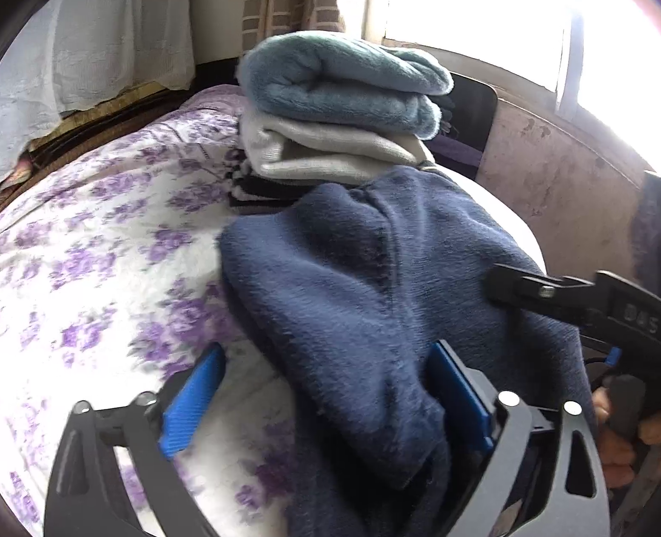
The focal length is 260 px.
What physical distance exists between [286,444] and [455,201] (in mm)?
177

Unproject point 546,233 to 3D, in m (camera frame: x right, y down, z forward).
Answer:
(0.530, -0.090, 0.474)

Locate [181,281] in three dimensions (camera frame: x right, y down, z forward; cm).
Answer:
(-10.3, 0.9, 16.0)

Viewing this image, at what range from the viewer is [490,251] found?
4.99 inches

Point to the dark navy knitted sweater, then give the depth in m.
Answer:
(373, 292), 0.116 m

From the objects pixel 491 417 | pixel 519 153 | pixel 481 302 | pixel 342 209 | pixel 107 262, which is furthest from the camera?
pixel 519 153

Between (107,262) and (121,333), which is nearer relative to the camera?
(121,333)

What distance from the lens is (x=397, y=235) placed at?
130mm

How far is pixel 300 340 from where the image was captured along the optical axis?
0.09 metres

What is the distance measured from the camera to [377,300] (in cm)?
11.3

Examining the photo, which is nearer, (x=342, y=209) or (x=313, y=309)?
(x=313, y=309)

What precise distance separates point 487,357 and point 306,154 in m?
0.18

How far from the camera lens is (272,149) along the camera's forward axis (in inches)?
6.91

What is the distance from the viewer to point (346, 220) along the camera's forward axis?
13.4 centimetres

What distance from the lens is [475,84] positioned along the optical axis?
37.4cm

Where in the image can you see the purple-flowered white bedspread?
(96, 258)

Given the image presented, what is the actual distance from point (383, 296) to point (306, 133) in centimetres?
13.1

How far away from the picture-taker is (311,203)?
147 millimetres

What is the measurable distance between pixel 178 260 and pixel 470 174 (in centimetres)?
55.7
